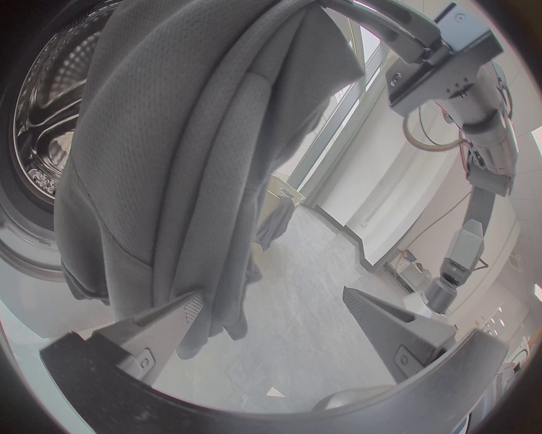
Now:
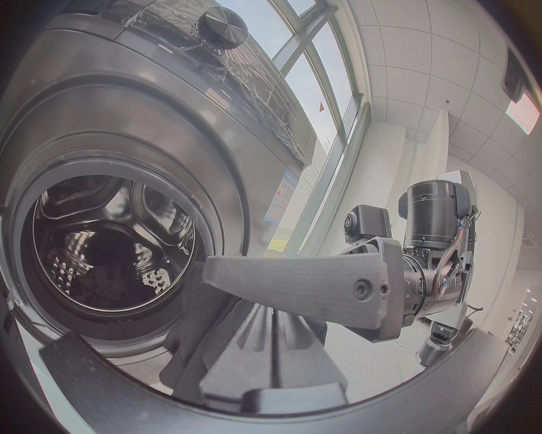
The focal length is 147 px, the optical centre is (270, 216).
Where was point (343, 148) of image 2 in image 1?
[359, 94]
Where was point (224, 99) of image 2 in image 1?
out of view
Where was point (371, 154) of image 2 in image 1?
[388, 107]
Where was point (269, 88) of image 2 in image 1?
out of view
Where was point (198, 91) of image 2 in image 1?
out of view
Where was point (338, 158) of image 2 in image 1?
[354, 101]
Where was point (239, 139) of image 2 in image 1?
out of view
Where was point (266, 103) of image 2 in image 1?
out of view
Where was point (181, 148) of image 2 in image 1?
out of view
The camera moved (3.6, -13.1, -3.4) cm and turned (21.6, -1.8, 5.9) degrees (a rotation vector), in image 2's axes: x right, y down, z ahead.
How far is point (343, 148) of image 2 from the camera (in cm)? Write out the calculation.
Same point in image 1: (359, 94)
Lens distortion: too large to triangulate
Estimated depth ≈ 174.1 cm
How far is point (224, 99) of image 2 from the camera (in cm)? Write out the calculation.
Same point in image 1: out of view, so can't triangulate
Estimated depth ≈ 13.7 cm
